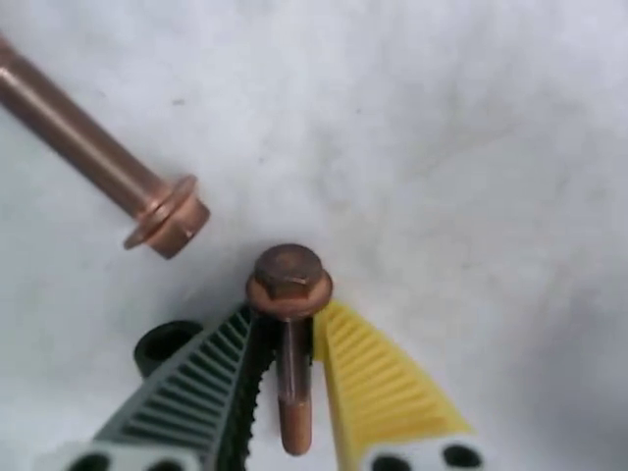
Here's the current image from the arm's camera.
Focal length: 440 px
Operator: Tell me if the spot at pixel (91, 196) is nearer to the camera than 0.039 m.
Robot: no
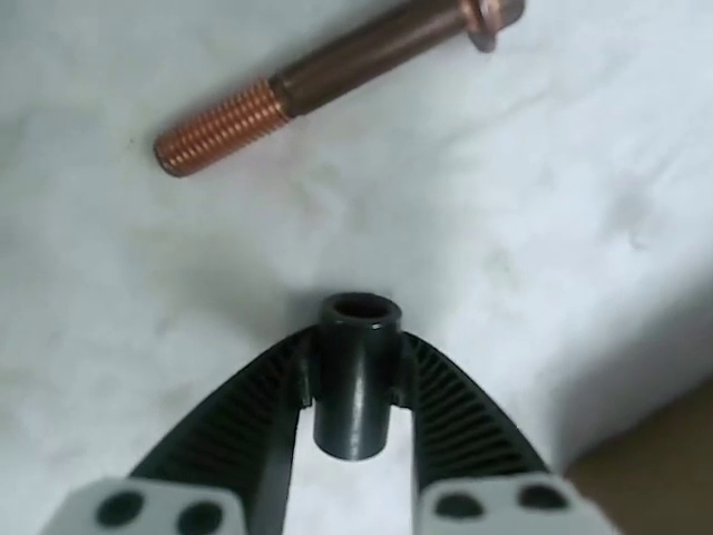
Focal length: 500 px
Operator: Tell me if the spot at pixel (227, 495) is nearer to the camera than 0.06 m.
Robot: no
